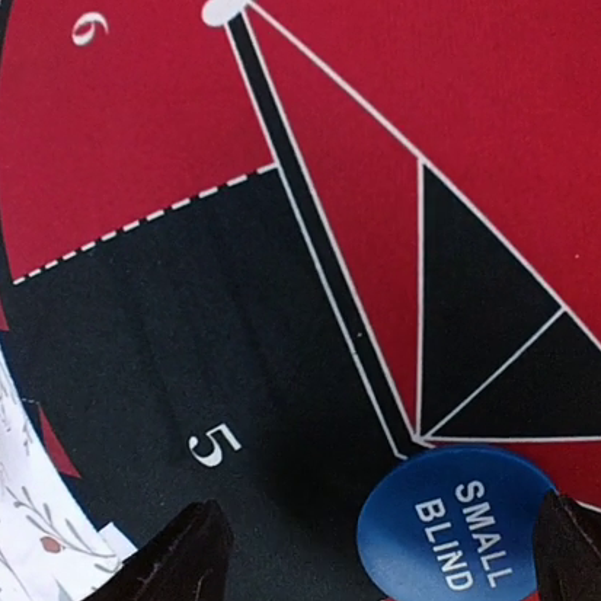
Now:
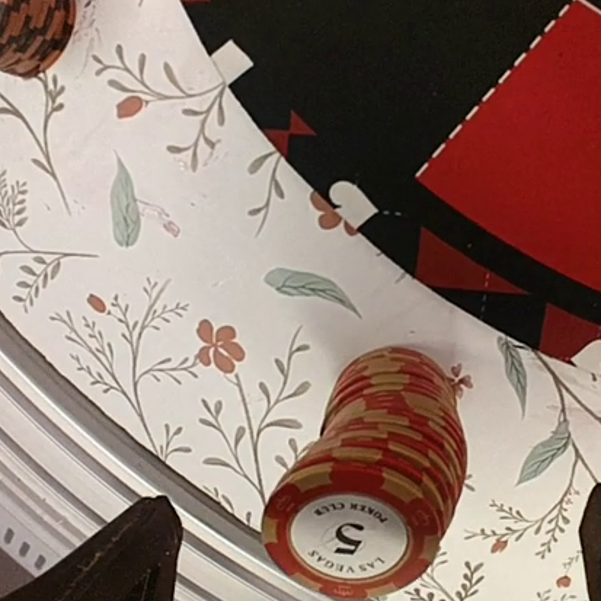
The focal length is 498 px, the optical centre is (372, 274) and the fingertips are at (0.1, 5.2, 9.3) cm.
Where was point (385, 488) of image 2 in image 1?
out of view
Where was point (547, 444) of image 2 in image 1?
out of view
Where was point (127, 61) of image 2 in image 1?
[35, 505]
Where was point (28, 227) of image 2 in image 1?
[4, 595]
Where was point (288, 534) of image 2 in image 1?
out of view
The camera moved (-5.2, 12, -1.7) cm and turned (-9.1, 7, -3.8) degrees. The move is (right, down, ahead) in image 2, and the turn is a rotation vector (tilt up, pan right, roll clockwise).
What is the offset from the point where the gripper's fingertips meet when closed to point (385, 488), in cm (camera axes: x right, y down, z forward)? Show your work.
Match in image 1: out of view, so can't triangulate
Depth ≈ 9.5 cm
Right of the camera ≈ 0.3 cm
Down from the camera ≈ 4.4 cm
From the fingertips = (right, down, depth) − fingertips = (0.3, 4.4, 9.5) − (0.1, 5.2, 9.3) = (0.2, -0.8, 0.2) cm
Between the fingers? maybe
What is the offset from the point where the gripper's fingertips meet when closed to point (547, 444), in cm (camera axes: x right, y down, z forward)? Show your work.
Match in image 1: out of view, so can't triangulate
Depth ≈ 16.6 cm
Right of the camera ≈ 6.4 cm
Down from the camera ≈ 6.2 cm
From the fingertips = (right, down, depth) − fingertips = (6.4, 6.2, 16.6) − (0.1, 5.2, 9.3) = (6.3, 1.0, 7.3) cm
Between the fingers? no
